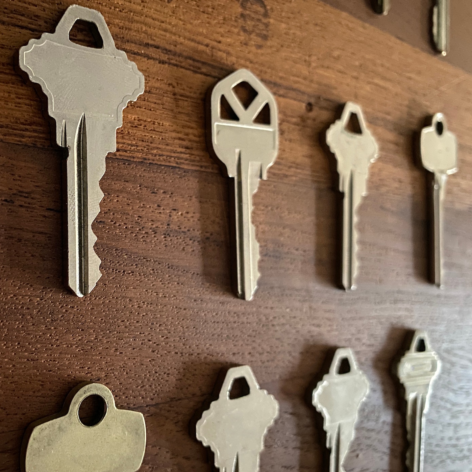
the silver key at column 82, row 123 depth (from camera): 148 millimeters
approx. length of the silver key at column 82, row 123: 55 millimeters
